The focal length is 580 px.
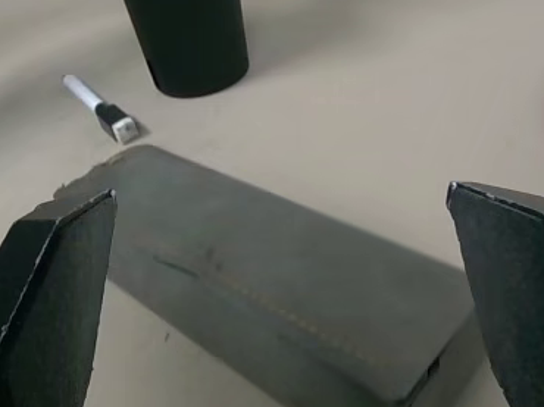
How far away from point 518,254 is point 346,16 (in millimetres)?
315

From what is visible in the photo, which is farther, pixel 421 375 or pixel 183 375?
pixel 183 375

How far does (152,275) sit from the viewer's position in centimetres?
18.2

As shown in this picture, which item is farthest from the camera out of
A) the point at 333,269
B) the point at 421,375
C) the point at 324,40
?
the point at 324,40

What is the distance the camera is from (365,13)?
371 millimetres

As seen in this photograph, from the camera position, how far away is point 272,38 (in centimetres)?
36.6

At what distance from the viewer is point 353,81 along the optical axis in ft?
1.00

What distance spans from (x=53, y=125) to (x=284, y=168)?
0.501 ft

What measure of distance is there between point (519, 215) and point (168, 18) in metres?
0.25

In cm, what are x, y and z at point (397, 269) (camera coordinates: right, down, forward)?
(3.3, 1.7, 16.2)

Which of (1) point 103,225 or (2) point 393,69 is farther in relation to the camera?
(2) point 393,69

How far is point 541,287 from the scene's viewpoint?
0.08m

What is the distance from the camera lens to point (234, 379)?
178mm

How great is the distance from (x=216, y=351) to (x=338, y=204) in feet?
0.26

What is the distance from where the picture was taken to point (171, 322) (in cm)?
19.3

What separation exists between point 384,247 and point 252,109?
151 millimetres

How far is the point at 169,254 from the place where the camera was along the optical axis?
0.18m

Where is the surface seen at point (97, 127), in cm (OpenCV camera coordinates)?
(-9.7, -4.3, 31.5)

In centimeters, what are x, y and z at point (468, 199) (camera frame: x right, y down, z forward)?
(3.2, -0.1, 10.0)

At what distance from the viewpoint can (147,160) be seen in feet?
0.73

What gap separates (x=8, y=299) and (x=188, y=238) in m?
0.12

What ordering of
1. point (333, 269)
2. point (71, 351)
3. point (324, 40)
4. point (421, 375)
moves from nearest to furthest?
1. point (71, 351)
2. point (421, 375)
3. point (333, 269)
4. point (324, 40)
